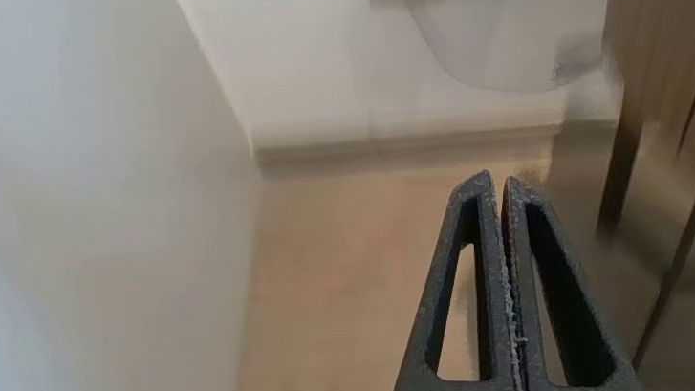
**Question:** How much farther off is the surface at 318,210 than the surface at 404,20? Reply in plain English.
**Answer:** The extra depth of the surface at 318,210 over the surface at 404,20 is 18.9 centimetres.

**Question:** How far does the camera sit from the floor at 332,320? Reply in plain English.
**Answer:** The estimated depth of the floor at 332,320 from the camera is 86.5 centimetres.

